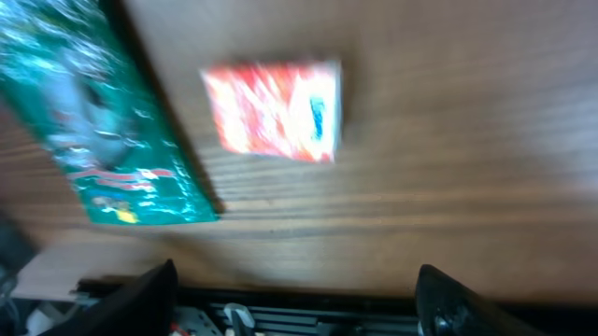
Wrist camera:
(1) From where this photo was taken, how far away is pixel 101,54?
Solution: About 7.3 in
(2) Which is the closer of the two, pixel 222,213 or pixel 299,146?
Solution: Pixel 299,146
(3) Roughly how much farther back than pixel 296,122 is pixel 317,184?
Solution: About 2.3 in
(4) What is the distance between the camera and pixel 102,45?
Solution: About 7.1 in
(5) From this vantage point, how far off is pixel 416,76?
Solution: About 6.3 in
